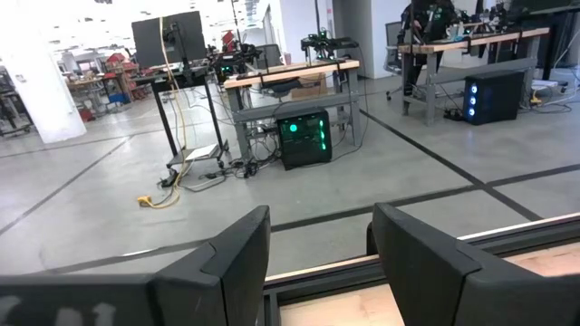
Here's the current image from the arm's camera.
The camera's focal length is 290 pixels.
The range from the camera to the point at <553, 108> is 3.23 metres.
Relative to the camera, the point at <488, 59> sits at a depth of 3.39 metres.
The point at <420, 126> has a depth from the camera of 3.29 metres.
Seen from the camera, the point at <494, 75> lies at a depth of 2.84 metres.
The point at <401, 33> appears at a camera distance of 3.38 metres.
